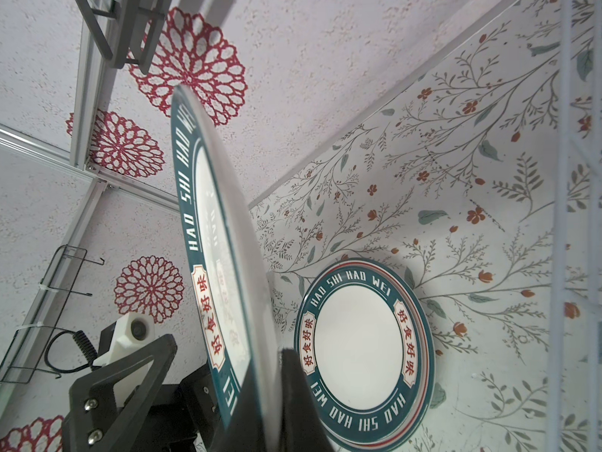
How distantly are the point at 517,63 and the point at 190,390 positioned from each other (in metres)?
0.47

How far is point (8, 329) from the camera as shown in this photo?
17.18 inches

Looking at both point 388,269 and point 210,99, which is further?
point 210,99

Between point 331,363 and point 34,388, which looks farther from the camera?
point 34,388

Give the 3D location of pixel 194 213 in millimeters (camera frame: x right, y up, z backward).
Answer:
(-64, 7, -146)

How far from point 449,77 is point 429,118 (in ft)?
0.19

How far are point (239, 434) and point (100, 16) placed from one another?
18.90 inches

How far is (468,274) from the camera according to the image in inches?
10.83

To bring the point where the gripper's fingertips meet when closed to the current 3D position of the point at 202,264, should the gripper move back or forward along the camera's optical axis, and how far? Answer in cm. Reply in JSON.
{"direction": "forward", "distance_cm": 6.0}

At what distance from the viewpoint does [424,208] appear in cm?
33.2

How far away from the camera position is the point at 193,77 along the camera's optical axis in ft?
1.43

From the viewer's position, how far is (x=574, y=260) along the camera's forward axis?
22.5 centimetres

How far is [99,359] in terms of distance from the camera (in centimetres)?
22.6

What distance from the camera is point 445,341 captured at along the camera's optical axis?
27.3 cm

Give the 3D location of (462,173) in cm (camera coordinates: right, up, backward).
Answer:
(18.5, 5.8, -31.1)

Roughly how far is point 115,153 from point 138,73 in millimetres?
244

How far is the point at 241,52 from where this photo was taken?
40.7cm

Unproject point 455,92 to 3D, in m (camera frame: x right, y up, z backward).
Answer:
(0.201, 0.164, -0.350)

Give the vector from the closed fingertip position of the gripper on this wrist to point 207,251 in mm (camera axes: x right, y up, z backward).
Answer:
(-44, 35, -47)

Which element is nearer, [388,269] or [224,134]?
[388,269]

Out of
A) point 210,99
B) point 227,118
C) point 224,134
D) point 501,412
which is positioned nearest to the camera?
point 501,412

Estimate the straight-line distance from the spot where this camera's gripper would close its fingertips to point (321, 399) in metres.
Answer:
0.29

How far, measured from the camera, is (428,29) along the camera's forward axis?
1.305ft

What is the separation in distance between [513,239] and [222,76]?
0.47 metres

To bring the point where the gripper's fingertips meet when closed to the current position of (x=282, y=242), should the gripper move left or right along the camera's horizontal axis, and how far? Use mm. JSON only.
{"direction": "left", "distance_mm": 30}

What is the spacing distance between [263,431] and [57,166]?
0.80m

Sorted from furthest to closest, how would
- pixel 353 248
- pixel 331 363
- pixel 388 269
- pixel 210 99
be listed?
pixel 210 99, pixel 353 248, pixel 331 363, pixel 388 269
